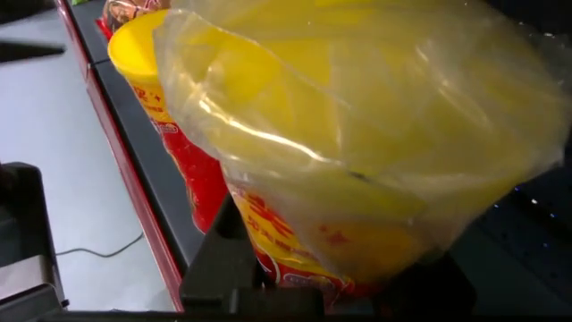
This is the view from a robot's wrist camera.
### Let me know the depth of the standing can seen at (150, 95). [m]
0.154 meters

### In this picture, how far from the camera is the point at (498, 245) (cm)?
31.5 centimeters

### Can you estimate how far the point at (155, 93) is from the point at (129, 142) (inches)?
11.5 inches

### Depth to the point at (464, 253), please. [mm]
311 millimeters

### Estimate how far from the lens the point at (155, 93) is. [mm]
152 millimeters

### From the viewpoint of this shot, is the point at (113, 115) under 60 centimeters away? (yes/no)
yes

